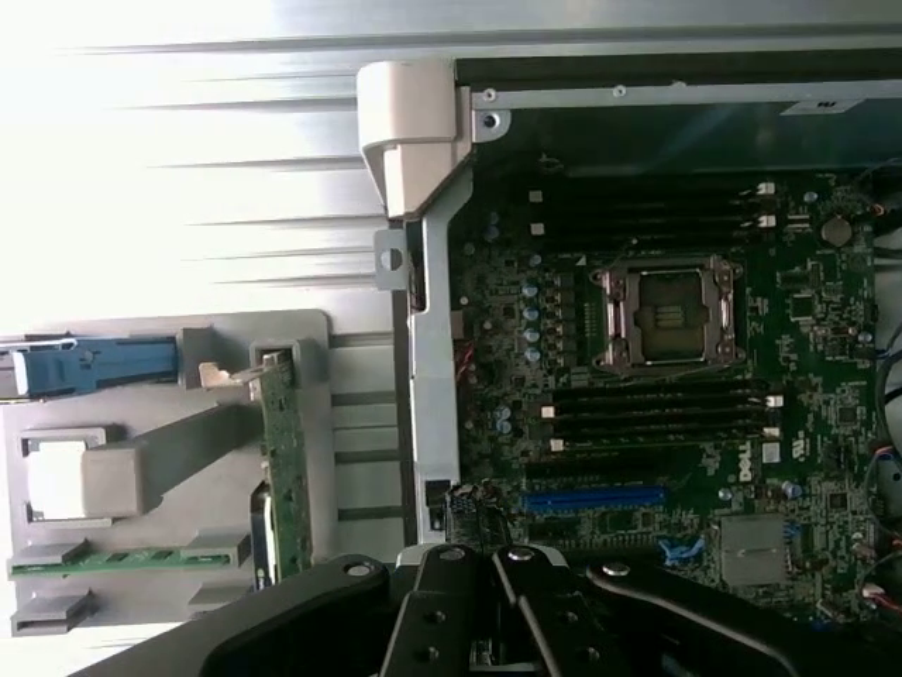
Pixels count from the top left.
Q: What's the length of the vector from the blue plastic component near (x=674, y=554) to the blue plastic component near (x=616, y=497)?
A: They're about 51 millimeters apart.
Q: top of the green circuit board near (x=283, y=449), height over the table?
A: Its top is 80 millimeters up.
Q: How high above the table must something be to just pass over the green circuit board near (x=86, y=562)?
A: It reaches 28 millimeters.
